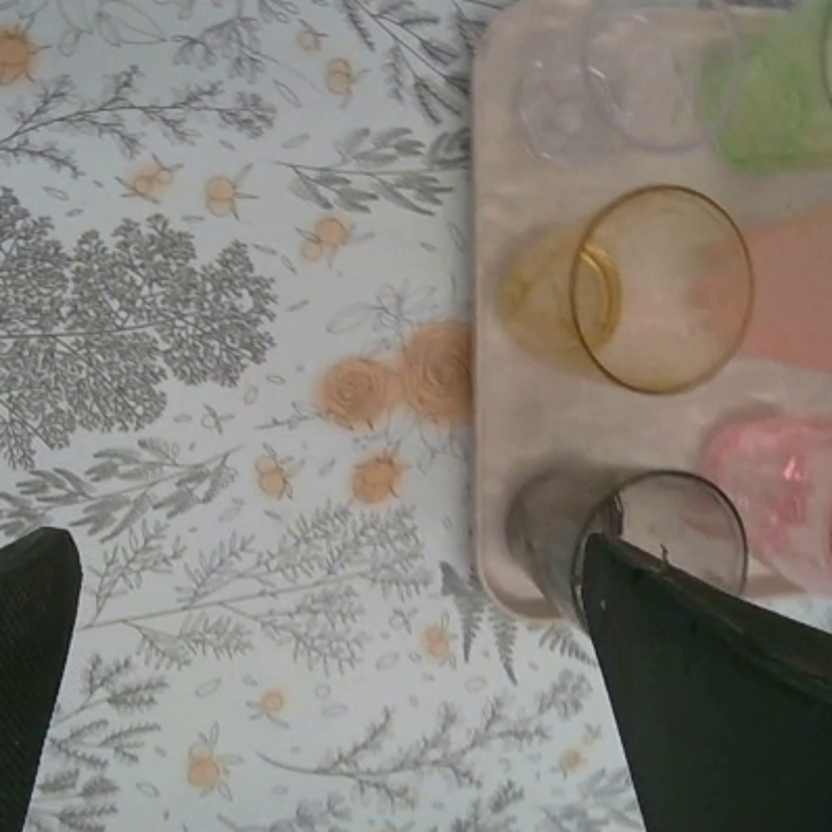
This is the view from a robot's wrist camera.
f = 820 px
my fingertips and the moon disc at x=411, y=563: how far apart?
Moon disc not found.
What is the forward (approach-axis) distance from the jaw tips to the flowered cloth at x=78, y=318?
Approx. 16.4 centimeters.
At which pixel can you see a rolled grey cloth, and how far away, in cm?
Not found.
